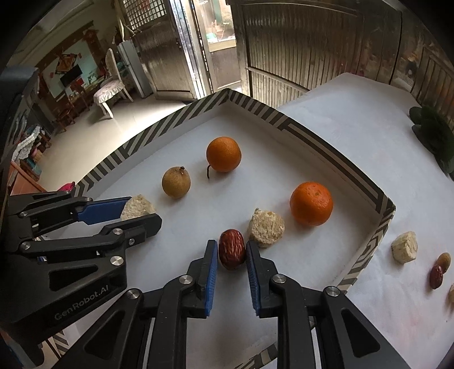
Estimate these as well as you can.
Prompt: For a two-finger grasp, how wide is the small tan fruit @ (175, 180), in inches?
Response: approximately 1.0 inches

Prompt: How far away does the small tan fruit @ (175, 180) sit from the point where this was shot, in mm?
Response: approximately 139 millimeters

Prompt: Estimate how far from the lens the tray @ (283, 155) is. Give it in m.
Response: approximately 0.162 meters

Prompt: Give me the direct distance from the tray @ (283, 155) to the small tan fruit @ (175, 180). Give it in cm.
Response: approximately 10.3 centimeters

